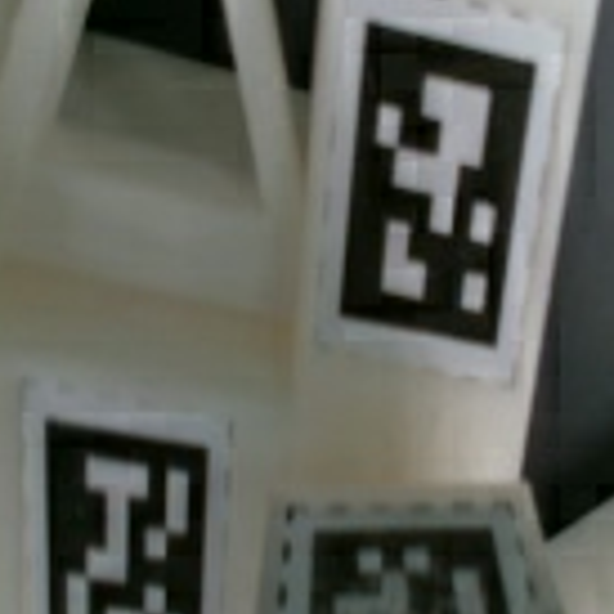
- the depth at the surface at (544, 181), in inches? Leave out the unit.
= 3.3
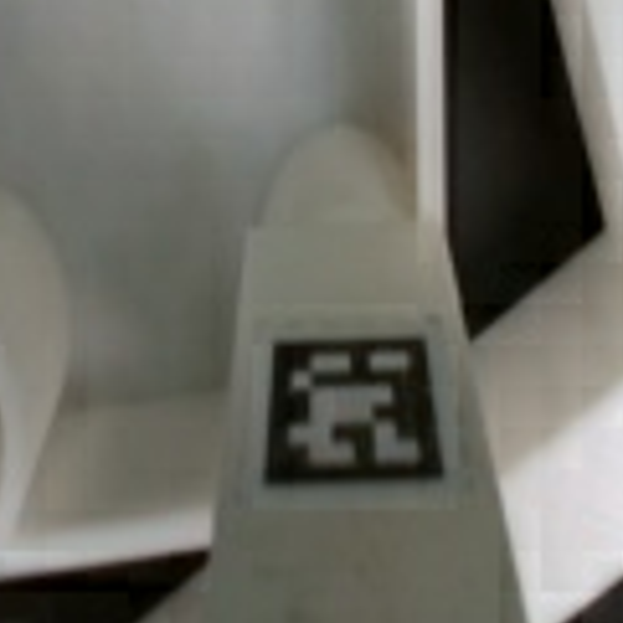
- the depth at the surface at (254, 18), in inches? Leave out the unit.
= 5.7
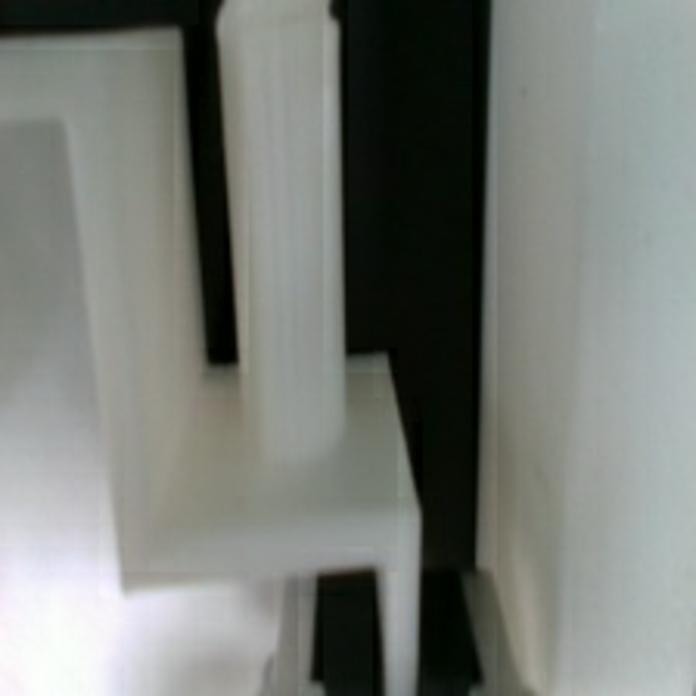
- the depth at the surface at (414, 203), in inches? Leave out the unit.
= 3.0
